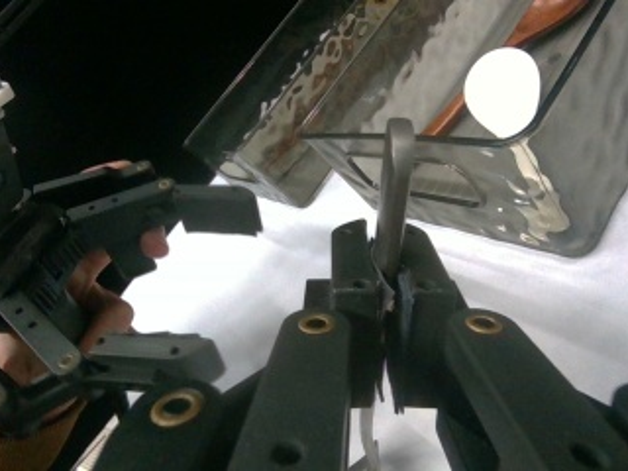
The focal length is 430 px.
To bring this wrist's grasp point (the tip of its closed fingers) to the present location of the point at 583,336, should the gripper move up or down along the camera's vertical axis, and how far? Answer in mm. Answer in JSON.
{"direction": "down", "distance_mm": 32}

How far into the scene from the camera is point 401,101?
0.963ft

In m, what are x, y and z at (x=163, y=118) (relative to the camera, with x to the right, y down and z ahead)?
(-0.342, -0.267, 0.989)

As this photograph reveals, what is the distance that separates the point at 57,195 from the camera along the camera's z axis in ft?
0.675

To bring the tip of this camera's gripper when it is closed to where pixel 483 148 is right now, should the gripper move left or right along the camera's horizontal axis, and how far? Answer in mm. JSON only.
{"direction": "right", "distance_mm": 45}

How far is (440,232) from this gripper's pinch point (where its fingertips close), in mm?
139

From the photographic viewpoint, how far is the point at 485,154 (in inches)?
5.81

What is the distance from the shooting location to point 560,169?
149mm

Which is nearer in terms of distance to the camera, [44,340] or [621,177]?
[44,340]

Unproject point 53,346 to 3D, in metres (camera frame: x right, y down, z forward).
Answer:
(-0.088, 0.038, 0.148)

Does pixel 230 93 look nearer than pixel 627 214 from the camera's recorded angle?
No

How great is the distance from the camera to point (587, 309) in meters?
0.162

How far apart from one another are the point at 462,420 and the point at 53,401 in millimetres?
137

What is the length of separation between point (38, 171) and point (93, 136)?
13.6 cm

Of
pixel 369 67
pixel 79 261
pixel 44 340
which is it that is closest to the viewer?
pixel 44 340

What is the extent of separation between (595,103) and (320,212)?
0.695 feet

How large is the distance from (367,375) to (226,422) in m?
0.035

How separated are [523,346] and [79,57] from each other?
3.538ft

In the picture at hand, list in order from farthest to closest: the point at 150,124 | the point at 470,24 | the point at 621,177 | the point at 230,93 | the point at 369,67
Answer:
the point at 150,124 → the point at 230,93 → the point at 470,24 → the point at 369,67 → the point at 621,177

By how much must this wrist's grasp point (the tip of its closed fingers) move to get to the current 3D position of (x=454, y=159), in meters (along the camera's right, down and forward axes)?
(0.042, -0.036, 0.054)

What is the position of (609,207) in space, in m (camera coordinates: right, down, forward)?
(0.124, -0.012, 0.173)

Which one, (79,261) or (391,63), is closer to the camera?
(79,261)

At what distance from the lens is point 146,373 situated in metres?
0.130

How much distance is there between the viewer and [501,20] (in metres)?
0.317

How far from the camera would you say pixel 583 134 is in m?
0.151

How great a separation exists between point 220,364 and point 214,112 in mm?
344

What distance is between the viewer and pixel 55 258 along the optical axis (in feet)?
0.626
